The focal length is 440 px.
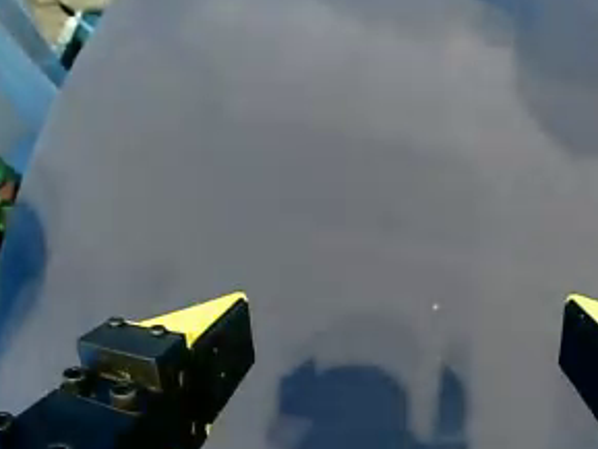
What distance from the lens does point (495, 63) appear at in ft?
1.104

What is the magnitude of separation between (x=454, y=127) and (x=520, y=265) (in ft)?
0.405

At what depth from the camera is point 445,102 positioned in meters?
0.334

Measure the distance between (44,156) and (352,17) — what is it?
33.8 centimetres

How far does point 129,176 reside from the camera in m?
0.363

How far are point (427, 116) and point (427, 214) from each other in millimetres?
83

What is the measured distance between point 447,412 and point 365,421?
57mm

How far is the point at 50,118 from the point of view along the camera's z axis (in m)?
0.398

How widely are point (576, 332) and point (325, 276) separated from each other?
221mm

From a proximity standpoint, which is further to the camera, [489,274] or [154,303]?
[154,303]

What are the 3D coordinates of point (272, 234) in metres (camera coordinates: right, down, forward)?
(-0.020, 0.008, 0.329)

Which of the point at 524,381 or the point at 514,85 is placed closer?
the point at 524,381

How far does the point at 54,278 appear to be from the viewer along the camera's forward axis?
1.147ft

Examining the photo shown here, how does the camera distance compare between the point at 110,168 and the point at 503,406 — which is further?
the point at 110,168

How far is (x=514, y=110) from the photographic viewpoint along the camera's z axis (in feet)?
1.055

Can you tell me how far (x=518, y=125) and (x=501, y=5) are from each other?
0.140 m

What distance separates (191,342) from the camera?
92 millimetres

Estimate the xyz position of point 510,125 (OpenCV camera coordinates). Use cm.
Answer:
(17.1, -7.9, 31.9)

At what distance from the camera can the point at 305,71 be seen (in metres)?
0.363

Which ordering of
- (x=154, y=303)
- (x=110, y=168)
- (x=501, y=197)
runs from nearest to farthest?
(x=501, y=197) < (x=154, y=303) < (x=110, y=168)

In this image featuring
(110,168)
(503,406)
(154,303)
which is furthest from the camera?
(110,168)

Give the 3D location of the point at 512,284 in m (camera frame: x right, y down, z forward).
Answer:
(0.151, 0.048, 0.288)

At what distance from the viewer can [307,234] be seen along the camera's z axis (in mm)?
324
